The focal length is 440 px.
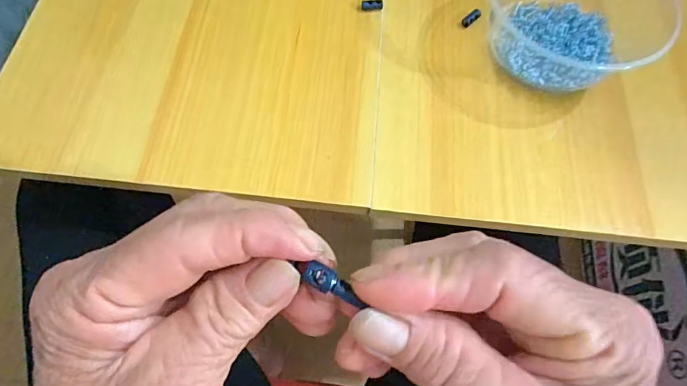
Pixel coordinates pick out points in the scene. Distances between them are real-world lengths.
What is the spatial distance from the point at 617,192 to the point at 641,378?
0.230 meters

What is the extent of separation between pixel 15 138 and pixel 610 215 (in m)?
0.428

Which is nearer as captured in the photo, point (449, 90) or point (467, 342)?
point (467, 342)

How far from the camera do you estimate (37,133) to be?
31.2 cm

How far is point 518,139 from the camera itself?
1.109 feet

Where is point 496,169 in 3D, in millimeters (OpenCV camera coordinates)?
(112, -18, 326)

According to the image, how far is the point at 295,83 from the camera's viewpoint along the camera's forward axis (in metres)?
0.347

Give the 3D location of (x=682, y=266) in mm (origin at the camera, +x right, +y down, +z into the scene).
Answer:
(429, 92, 577)

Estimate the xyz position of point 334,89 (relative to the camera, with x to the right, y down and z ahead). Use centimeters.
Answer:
(-0.7, -8.2, 34.5)

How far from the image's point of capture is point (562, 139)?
0.340 meters

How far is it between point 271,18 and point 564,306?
328 millimetres

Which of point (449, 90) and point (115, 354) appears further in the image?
point (449, 90)

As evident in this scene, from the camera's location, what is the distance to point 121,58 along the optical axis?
1.122 feet

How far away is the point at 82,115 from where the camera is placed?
0.322 meters

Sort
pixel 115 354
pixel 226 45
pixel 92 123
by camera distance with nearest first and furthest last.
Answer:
pixel 115 354
pixel 92 123
pixel 226 45

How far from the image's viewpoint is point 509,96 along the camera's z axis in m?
0.351

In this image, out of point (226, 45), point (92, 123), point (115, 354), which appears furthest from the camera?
point (226, 45)

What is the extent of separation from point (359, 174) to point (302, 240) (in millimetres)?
188

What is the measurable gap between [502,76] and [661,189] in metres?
0.140

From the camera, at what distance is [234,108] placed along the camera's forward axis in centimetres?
33.2

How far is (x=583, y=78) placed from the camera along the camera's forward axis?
1.090 feet

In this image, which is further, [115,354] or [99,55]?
[99,55]

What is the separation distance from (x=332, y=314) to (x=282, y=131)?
8.13 inches
